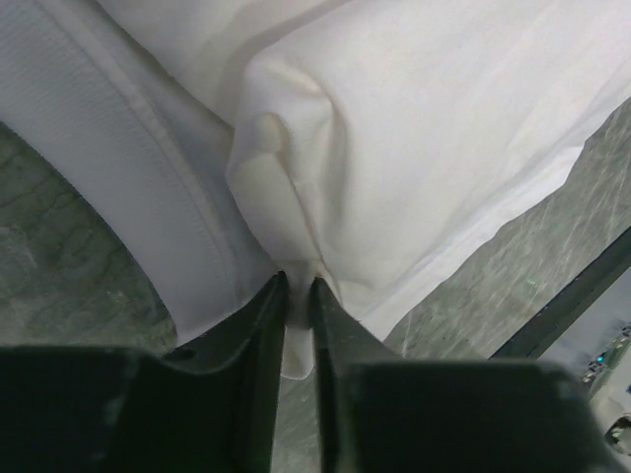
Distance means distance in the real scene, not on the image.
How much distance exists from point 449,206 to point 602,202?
28.9cm

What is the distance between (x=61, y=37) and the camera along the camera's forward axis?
0.084m

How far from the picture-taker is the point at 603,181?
1.051 feet

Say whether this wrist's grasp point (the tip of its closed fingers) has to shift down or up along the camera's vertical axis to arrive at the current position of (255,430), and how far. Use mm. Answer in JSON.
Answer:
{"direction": "down", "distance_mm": 22}

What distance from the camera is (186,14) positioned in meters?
0.095

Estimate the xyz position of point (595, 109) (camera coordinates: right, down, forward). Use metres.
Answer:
(0.137, -0.063, 0.186)

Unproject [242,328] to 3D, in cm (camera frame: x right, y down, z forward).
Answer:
(-1.7, 2.1, 9.2)

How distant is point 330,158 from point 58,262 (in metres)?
0.082

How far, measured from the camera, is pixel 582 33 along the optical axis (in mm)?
143

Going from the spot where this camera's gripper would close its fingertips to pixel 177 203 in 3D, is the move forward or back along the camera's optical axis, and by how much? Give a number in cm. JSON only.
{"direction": "back", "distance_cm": 3.1}

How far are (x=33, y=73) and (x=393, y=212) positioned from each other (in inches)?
4.03

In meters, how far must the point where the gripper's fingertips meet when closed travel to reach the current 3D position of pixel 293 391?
0.091

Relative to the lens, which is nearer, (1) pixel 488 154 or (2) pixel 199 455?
(2) pixel 199 455

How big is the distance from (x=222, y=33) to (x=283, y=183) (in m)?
0.043

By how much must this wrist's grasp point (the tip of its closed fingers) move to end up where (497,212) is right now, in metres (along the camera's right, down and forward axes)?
(0.117, -0.034, 0.083)

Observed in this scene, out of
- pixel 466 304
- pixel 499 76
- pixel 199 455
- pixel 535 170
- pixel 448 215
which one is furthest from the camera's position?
pixel 466 304

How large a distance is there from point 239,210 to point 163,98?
42 millimetres

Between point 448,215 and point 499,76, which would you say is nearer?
point 499,76

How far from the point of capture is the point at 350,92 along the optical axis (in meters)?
0.094

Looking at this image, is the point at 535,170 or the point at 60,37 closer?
the point at 60,37

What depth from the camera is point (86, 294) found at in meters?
0.117

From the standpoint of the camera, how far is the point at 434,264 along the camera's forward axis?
22.5 cm

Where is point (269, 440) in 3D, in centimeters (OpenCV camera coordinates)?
(-1.2, 5.5, 10.5)

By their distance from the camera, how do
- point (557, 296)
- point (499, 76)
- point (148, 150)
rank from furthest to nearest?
point (557, 296) → point (499, 76) → point (148, 150)

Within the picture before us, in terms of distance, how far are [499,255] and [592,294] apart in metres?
0.306

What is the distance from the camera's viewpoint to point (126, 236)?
0.115 metres

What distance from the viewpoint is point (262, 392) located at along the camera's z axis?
8.8 centimetres
